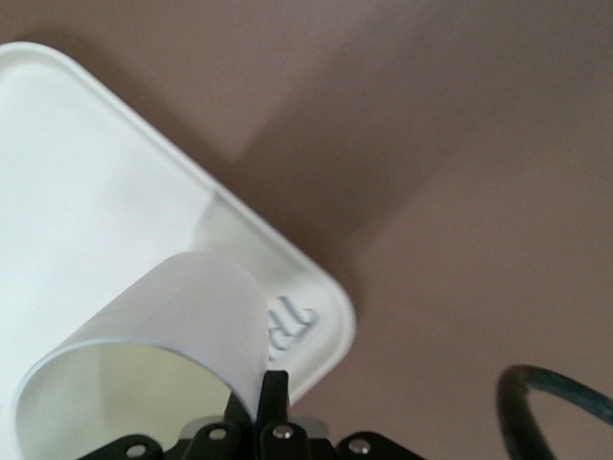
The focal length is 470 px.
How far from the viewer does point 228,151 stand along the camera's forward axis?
224mm

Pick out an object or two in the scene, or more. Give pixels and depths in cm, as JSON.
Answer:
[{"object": "cup", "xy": [163, 336], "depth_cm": 12.0}, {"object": "tray", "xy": [37, 201], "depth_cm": 22.6}]

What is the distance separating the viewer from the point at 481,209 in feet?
0.769

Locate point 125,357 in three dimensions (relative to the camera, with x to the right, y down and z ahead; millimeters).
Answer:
(-67, 47, 170)

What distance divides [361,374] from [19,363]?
19.5 cm

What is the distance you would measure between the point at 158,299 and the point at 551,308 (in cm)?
20.9

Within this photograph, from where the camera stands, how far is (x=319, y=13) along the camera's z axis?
0.205 m

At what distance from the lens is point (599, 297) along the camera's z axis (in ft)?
0.821

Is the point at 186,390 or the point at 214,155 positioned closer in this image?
the point at 186,390

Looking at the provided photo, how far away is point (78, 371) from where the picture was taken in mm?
148

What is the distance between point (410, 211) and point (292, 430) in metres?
0.142

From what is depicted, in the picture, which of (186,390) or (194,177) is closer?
(186,390)

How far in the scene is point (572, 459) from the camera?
0.934 ft

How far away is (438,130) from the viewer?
222mm

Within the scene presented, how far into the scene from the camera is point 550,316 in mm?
253

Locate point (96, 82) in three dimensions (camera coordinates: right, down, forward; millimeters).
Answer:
(-95, -67, 205)

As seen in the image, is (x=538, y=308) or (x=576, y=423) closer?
(x=538, y=308)
